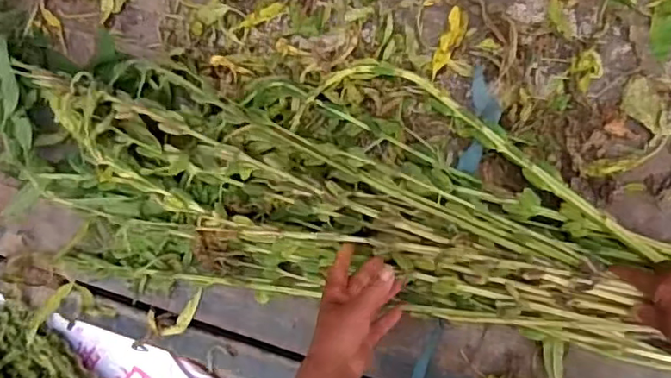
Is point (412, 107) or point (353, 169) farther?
point (412, 107)

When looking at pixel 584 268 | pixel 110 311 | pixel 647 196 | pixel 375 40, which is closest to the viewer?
pixel 584 268

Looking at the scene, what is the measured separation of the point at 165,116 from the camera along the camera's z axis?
733 mm

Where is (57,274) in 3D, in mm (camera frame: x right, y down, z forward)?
(-367, 114, 830)

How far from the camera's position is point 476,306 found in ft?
2.213

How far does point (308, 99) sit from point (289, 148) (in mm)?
70

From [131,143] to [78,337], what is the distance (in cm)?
74.6

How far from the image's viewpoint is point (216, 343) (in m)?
0.790

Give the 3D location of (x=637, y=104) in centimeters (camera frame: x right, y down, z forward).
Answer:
(36.2, -10.0, 66.6)

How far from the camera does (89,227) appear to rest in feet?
2.663

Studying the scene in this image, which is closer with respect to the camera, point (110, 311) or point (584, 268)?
point (584, 268)

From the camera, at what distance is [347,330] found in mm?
542

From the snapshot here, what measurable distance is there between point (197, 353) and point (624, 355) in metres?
0.530

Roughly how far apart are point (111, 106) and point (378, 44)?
346mm

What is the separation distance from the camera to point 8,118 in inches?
32.22

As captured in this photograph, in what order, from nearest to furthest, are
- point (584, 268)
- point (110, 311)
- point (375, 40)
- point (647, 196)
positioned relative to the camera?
point (584, 268)
point (647, 196)
point (375, 40)
point (110, 311)

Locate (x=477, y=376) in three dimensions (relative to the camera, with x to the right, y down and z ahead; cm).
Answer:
(17.6, 22.8, 70.5)

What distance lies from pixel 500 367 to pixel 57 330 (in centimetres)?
102.3

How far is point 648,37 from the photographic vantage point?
2.234ft

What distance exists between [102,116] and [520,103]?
0.522 m

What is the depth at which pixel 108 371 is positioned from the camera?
1321 millimetres

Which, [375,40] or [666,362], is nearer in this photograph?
[666,362]

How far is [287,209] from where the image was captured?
708mm
